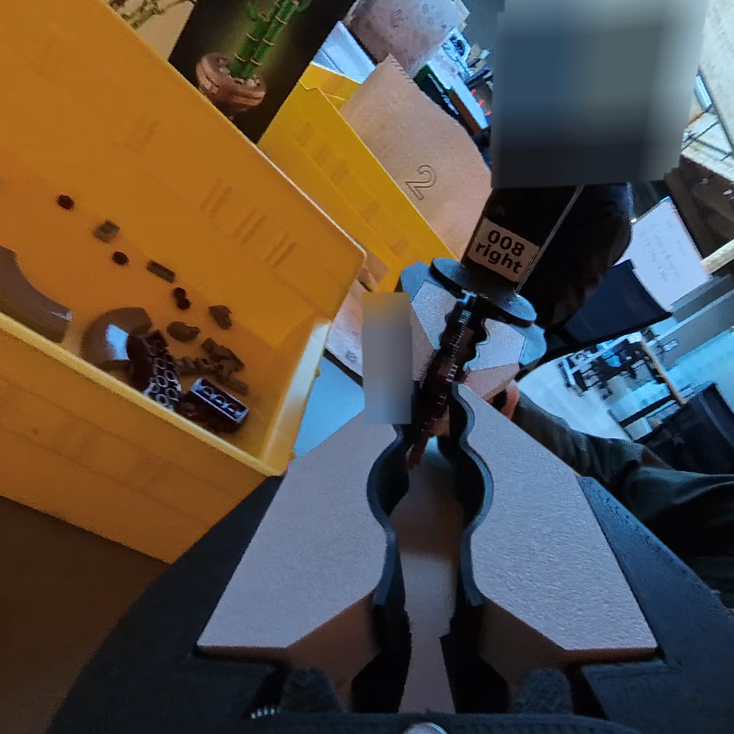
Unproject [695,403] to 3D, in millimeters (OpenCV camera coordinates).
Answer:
(1296, 141, 1638)

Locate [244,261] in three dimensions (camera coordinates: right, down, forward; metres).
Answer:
(-0.077, -0.067, 0.339)

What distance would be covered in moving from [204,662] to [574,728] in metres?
0.048

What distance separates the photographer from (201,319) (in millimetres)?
337

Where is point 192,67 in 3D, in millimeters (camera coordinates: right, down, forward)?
(-119, -213, 395)

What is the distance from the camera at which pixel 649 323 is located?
1.206 meters

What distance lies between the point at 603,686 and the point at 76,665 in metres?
0.199

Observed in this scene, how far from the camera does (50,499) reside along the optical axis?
19.5cm

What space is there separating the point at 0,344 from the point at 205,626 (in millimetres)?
109

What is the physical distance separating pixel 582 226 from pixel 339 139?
0.773 metres

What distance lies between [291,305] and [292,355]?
48 mm

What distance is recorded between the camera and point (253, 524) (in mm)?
85

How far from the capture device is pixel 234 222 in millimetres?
328

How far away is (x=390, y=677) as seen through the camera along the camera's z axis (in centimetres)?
24.7

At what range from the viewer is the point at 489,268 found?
0.309m

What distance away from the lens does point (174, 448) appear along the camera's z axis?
0.158m

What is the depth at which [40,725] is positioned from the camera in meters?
0.161
